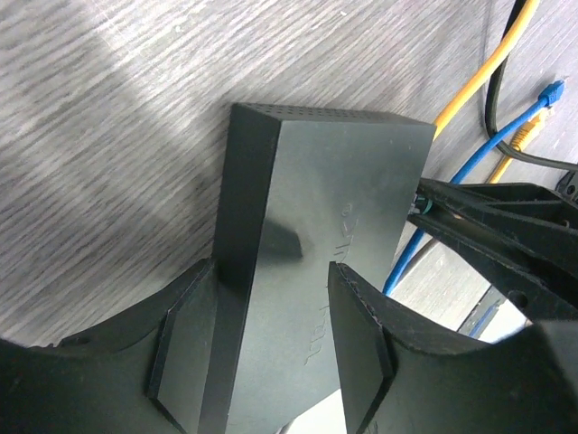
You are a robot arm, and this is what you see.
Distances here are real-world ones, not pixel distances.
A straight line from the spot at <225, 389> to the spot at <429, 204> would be 15.7 centimetres long.
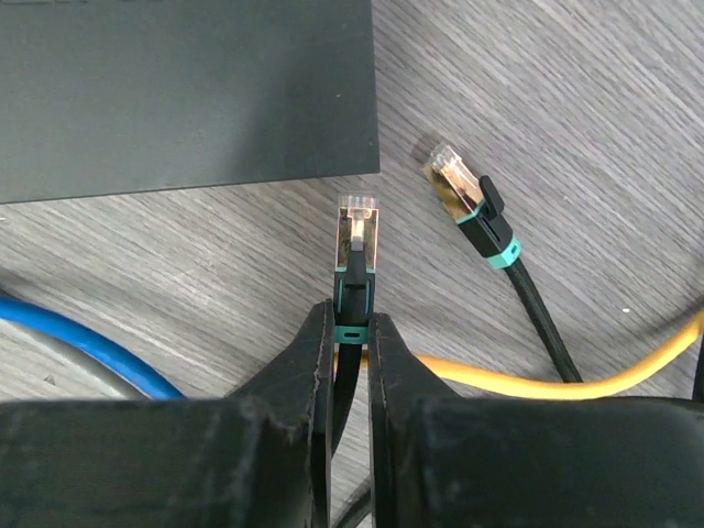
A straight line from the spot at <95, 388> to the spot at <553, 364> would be 16.3 centimetres long.
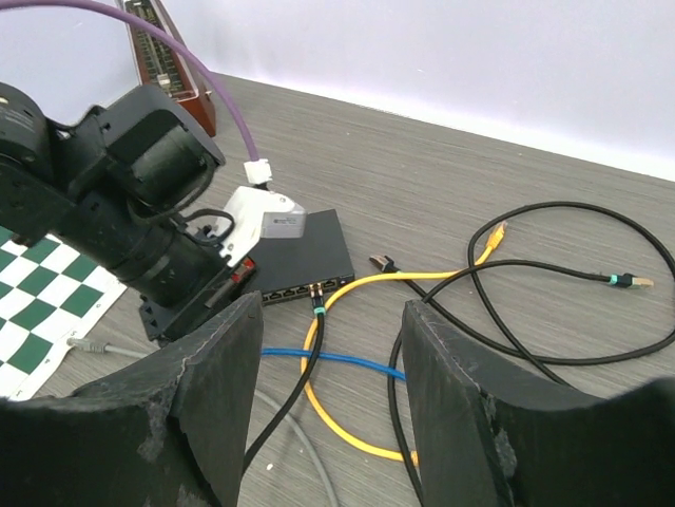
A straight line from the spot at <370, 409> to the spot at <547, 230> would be 29.6 centimetres long.
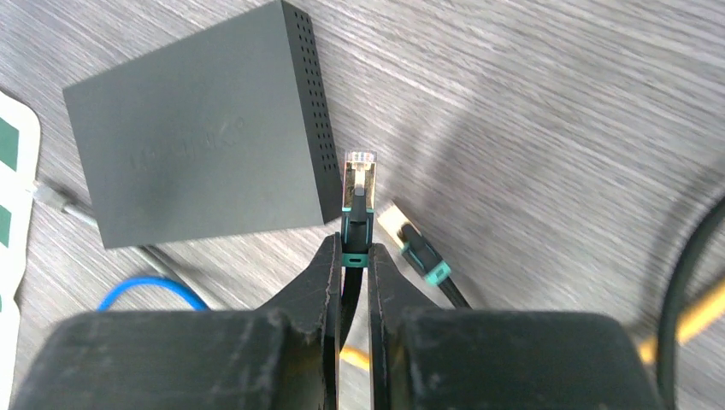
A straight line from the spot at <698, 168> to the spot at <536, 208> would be 5.6 centimetres long.
